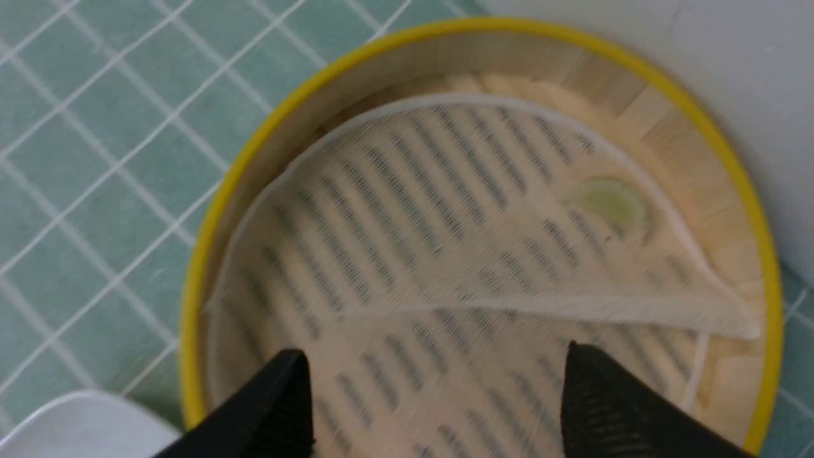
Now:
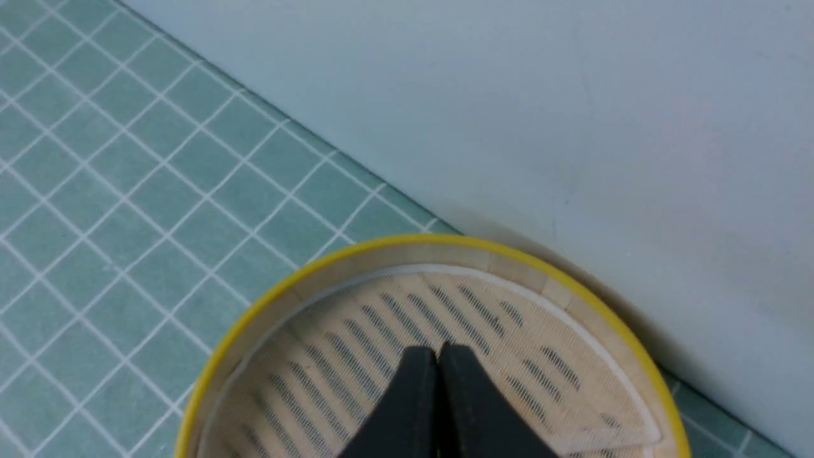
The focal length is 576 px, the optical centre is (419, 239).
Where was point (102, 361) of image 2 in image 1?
[88, 166]
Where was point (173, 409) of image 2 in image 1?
[173, 229]
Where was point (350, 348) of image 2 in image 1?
[391, 166]
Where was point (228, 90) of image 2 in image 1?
out of view
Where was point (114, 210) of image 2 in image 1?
out of view
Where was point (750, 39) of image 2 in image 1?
out of view
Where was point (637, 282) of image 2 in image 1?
[751, 96]
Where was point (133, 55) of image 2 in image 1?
out of view
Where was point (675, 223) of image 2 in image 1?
out of view
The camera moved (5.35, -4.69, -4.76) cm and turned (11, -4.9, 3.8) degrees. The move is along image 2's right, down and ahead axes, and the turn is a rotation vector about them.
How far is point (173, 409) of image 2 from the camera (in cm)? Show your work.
Match in image 1: (173, 229)
Lens distortion: small
Without the rotation = (173, 229) rotated by (-11, 4.9, -3.8) degrees = (229, 354)
Disparity in x = 229 - 173 = 56 px
Pixels from centre = 229 - 419 = -190 px
Depth = (focal length * move right - pixels from centre * move ahead) / disparity = (576 * 5.35 - (-190) * (-4.76)) / 56 = (3081.6 - 904.4) / 56 = 2177.2 / 56 = 38.9 cm
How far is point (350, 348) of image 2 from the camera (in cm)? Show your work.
Match in image 1: (391, 166)
Lens distortion: small
Without the rotation = (391, 166) rotated by (-11, 4.9, -3.8) degrees = (439, 277)
Disparity in x = 439 - 350 = 89 px
Pixels from centre = 439 - 419 = 20 px
Depth = (focal length * move right - pixels from centre * move ahead) / disparity = (576 * 5.35 - 20 * (-4.76)) / 89 = (3081.6 - (-95.2)) / 89 = 3176.8 / 89 = 35.7 cm
